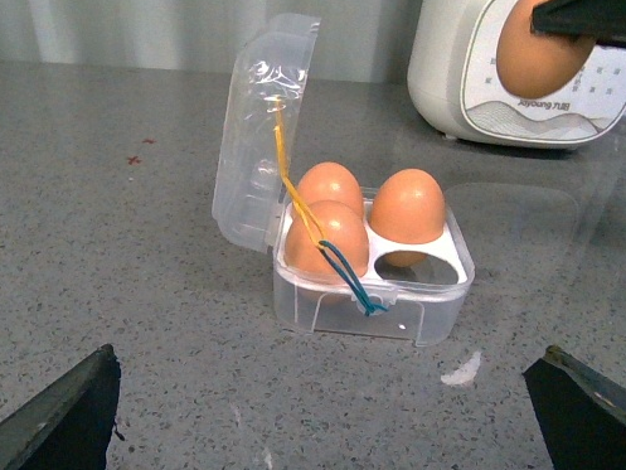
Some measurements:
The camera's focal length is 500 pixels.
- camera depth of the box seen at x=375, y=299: 23.2 centimetres
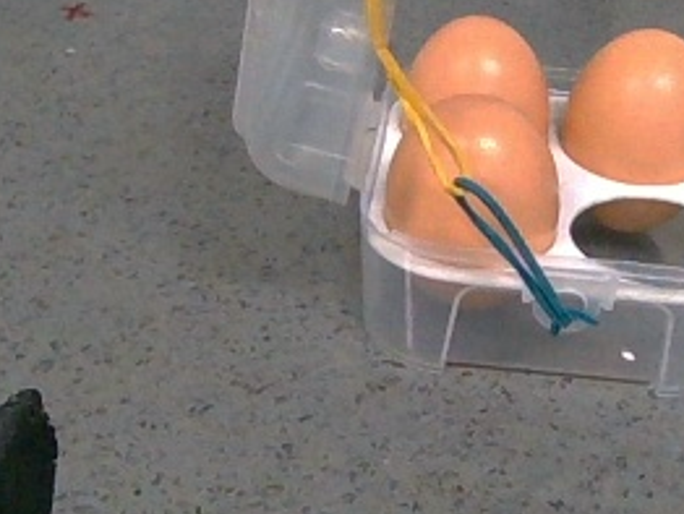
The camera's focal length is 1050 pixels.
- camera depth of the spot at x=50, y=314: 26.7 centimetres
